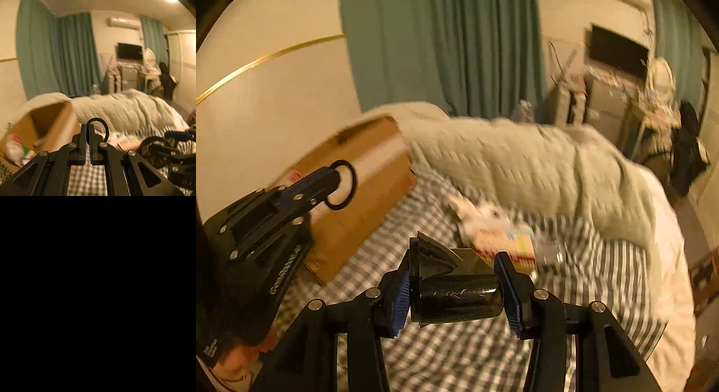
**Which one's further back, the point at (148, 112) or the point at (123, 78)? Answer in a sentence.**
The point at (123, 78) lies farther out.

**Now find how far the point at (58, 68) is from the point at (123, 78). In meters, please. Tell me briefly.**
About 1.44 meters, straight-line.

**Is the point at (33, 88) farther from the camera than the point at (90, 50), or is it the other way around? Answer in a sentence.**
The point at (90, 50) is farther.

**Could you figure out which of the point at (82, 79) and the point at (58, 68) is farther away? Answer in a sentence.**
It's the point at (82, 79).

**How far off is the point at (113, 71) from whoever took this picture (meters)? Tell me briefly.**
Depth: 2.03 meters.

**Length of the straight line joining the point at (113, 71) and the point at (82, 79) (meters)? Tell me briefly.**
0.78 meters or so.

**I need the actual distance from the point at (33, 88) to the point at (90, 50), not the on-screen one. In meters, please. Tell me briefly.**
Roughly 1.52 meters in a straight line.

